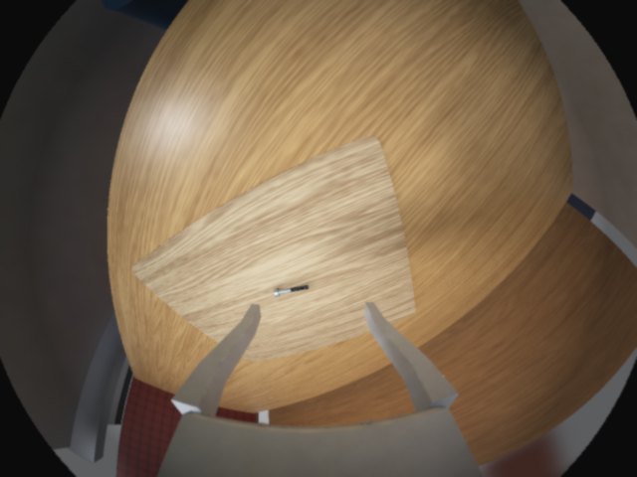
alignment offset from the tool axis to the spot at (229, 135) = 70 millimetres to the left, 130 millimetres up.
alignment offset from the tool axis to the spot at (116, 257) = 285 millimetres to the left, 5 millimetres up.
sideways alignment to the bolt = 28 millimetres to the left.
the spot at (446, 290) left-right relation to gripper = Right.
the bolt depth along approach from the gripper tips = 105 millimetres.
